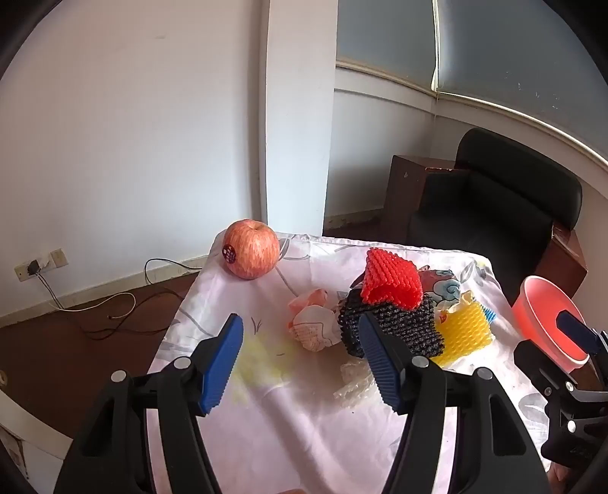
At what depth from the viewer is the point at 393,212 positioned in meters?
0.999

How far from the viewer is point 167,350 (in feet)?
0.707

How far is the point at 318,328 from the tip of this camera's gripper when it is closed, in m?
0.100

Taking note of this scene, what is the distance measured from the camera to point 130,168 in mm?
688

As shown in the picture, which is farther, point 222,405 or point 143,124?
point 143,124

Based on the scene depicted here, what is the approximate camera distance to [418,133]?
1.327 meters

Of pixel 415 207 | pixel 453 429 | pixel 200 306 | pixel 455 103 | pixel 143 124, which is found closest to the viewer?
pixel 453 429

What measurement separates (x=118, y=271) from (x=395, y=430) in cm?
121.8

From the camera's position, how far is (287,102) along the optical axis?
2.336ft

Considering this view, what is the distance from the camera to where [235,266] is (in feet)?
1.005

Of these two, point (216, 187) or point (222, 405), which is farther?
point (216, 187)

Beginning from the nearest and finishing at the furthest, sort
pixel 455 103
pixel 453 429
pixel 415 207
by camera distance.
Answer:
pixel 453 429 < pixel 415 207 < pixel 455 103

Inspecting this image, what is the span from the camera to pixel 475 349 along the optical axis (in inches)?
6.64

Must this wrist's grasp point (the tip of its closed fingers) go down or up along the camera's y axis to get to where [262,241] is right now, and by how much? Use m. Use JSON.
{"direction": "up", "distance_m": 0.056}

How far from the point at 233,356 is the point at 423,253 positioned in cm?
37.8

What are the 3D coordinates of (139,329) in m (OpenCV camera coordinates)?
(-0.668, 0.296, 0.759)

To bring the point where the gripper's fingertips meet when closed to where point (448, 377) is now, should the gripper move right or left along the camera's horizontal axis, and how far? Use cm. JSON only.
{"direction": "right", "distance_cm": 5.7}

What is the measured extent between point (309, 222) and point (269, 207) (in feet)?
0.697

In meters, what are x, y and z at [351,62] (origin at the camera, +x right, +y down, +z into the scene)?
(0.246, -0.973, 0.845)

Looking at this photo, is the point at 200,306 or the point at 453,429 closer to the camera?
the point at 453,429

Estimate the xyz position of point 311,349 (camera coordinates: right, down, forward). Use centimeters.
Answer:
(1.0, 9.7, 23.2)

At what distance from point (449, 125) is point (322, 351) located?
5.741ft

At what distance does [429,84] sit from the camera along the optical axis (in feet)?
3.654

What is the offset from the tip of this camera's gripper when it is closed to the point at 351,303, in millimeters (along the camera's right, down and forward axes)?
(48, 9, 91)

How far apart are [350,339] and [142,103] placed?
3.192ft

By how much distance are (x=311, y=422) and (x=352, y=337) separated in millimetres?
91

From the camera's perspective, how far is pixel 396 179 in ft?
3.047
